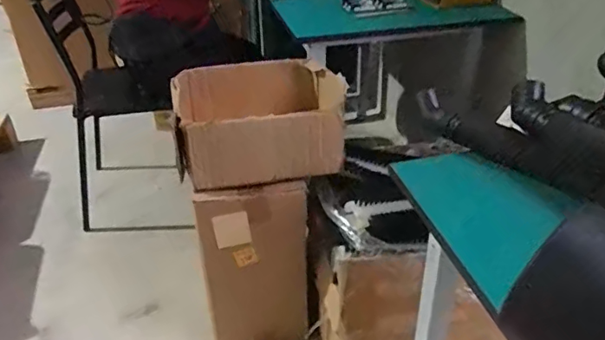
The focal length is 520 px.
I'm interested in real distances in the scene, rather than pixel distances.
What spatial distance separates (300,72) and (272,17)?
0.884m

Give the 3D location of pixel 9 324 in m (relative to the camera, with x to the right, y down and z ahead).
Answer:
(-0.924, 0.489, 1.645)

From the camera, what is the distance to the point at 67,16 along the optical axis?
1.784 metres

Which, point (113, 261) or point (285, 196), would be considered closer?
point (285, 196)

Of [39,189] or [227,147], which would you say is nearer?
[227,147]

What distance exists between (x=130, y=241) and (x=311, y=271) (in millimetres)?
832

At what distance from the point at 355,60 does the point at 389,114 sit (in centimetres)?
42.6

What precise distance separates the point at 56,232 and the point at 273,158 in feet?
3.911

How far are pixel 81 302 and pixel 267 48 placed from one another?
50.35 inches

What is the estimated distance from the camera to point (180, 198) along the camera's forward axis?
6.725 ft

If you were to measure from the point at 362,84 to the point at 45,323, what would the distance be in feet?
5.546

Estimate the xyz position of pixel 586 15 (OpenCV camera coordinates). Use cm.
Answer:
(62.0, -33.8, 113.8)

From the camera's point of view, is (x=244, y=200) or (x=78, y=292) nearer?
(x=244, y=200)

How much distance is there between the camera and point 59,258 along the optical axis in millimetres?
1815

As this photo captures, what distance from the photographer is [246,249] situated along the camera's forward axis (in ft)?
4.102

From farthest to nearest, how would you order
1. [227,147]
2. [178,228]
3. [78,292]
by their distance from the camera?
1. [178,228]
2. [78,292]
3. [227,147]

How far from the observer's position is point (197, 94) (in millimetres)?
1410

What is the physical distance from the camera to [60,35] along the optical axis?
71.78 inches

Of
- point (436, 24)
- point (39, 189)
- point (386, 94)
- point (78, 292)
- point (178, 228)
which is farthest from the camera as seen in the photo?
point (386, 94)

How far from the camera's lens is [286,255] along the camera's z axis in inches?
53.29

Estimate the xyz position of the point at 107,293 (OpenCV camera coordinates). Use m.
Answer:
(-0.616, 0.391, 1.650)

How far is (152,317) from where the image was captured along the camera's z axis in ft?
5.121

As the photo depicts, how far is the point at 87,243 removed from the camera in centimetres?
189.3
